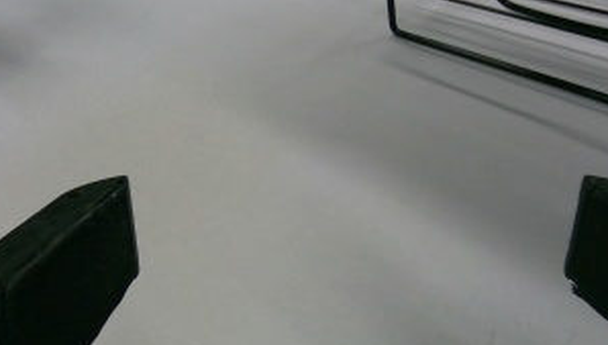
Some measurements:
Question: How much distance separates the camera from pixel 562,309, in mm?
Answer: 151 mm

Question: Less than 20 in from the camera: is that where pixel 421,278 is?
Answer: Yes

